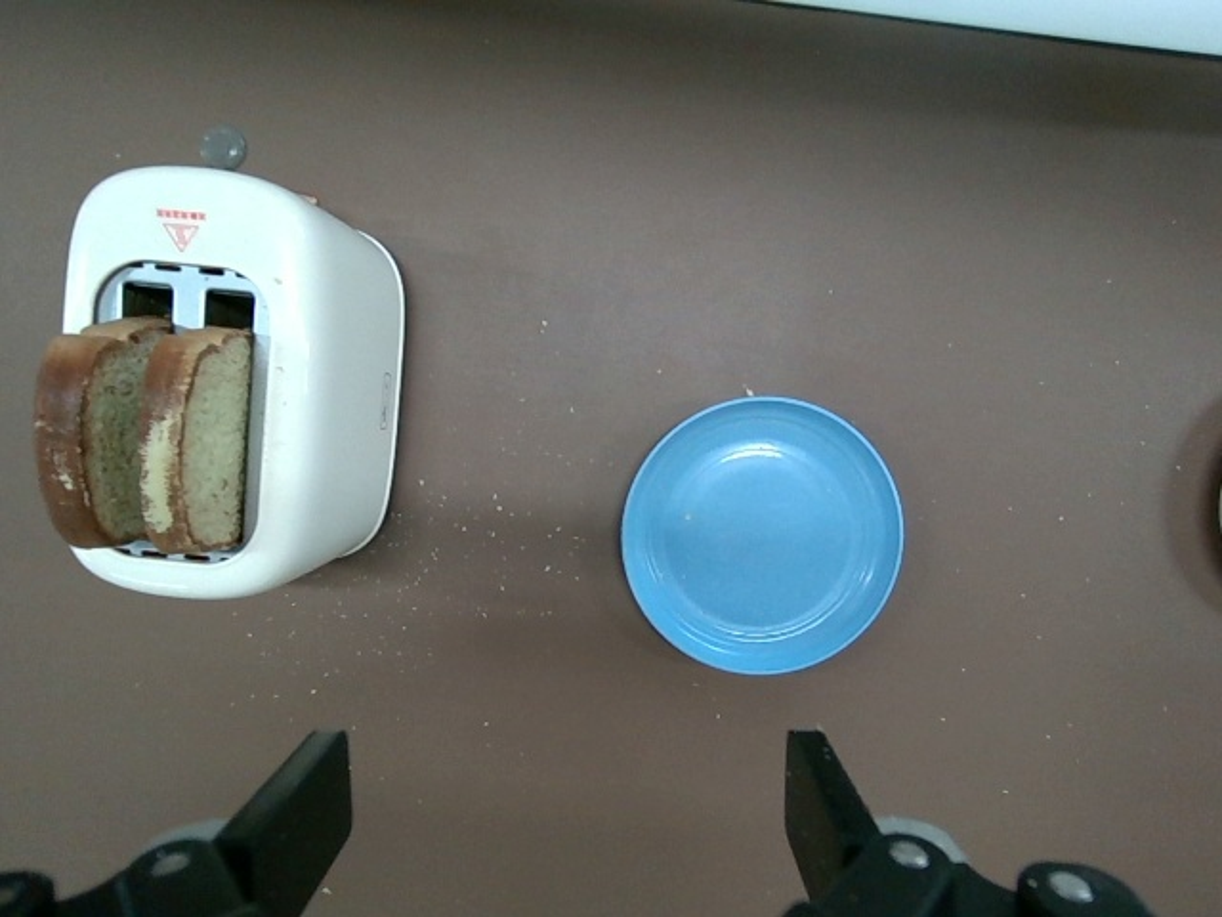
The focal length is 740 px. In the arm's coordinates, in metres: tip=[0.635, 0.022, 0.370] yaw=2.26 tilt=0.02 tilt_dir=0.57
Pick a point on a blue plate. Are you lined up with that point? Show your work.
Blue plate: at (760, 535)
Going straight down, the gripper lands at: (605, 495)
Gap right in the picture ~ 0.113 m
Gap up in the picture ~ -0.031 m
Picture right, in the arm's axes = (cos(yaw), sin(yaw)) = (cos(2.26), sin(2.26)) = (-0.636, 0.772)
Picture up, in the arm's axes = (-sin(yaw), cos(yaw)) = (-0.772, -0.636)
Move = gap right * picture right + gap up * picture up = 0.113 * (-0.636, 0.772) + (-0.031) * (-0.772, -0.636) = (-0.048, 0.107) m
Goal = tip + move = (0.635, 0.022) + (-0.048, 0.107) = (0.587, 0.129) m
Distance to move = sqrt((-0.048)**2 + 0.107**2) = 0.117 m
Lined up (within 0.02 m)? 0.117 >= 0.02, so no
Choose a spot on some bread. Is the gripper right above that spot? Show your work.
Bread: at (90, 377)
Going straight down, the gripper lands at: (605, 495)
Gap right in the picture ~ -0.215 m
Gap up in the picture ~ 0.088 m
Picture right, in the arm's axes = (cos(yaw), sin(yaw)) = (cos(2.26), sin(2.26)) = (-0.636, 0.772)
Picture up, in the arm's axes = (-sin(yaw), cos(yaw)) = (-0.772, -0.636)
Move = gap right * picture right + gap up * picture up = -0.215 * (-0.636, 0.772) + 0.088 * (-0.772, -0.636) = (0.069, -0.222) m
Goal = tip + move = (0.635, 0.022) + (0.069, -0.222) = (0.704, -0.200) m
Distance to move = sqrt(0.069**2 + (-0.222)**2) = 0.232 m
Lined up (within 0.02 m)? 0.232 >= 0.02, so no
